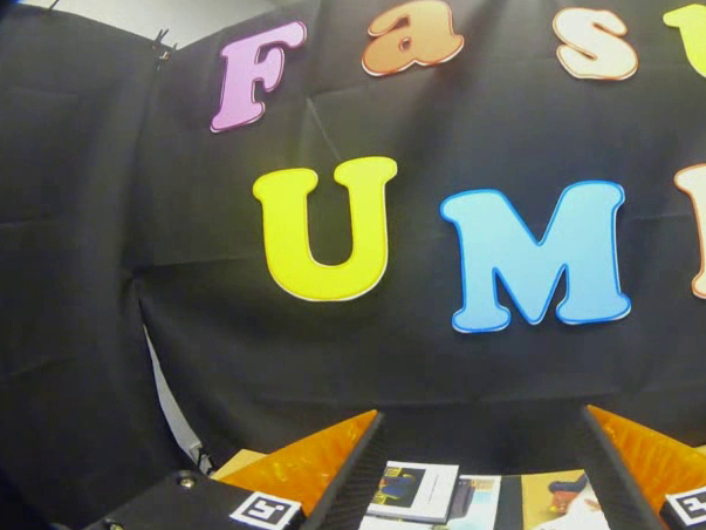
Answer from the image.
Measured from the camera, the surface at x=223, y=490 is 8.3 cm away.
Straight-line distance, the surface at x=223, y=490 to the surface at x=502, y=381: 71.6 cm.
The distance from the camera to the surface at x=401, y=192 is 76.1 cm.
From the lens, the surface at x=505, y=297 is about 68.9 cm away.
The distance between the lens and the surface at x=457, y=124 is 70.6 cm.
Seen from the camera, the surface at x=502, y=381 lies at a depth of 68.7 cm.
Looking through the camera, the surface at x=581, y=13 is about 56.5 cm away.
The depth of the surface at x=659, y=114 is 51.7 cm.
